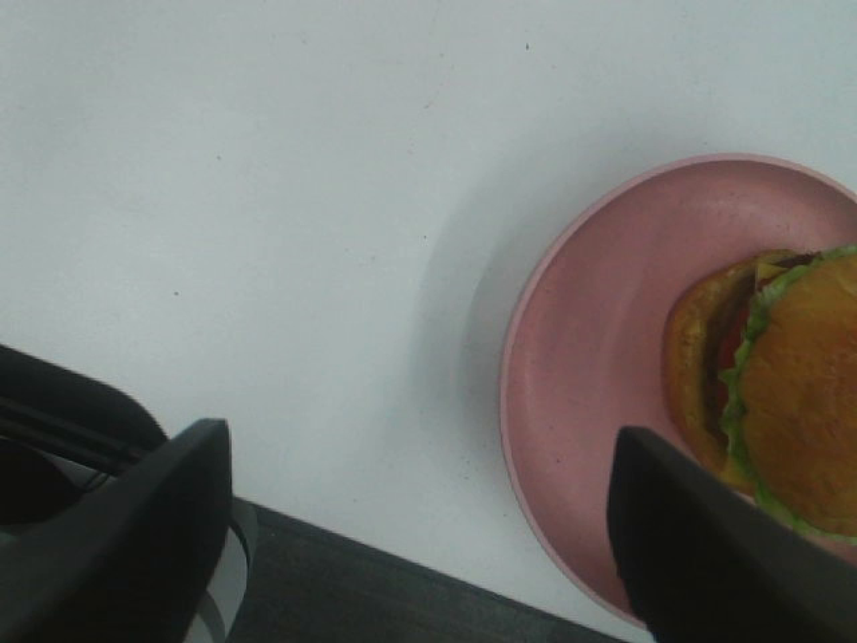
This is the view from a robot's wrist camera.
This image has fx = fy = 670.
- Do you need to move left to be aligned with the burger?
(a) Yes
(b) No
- b
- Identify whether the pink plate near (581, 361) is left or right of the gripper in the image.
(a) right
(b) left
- a
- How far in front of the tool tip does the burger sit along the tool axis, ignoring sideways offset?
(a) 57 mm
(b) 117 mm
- b
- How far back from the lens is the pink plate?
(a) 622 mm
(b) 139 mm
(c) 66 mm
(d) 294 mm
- d
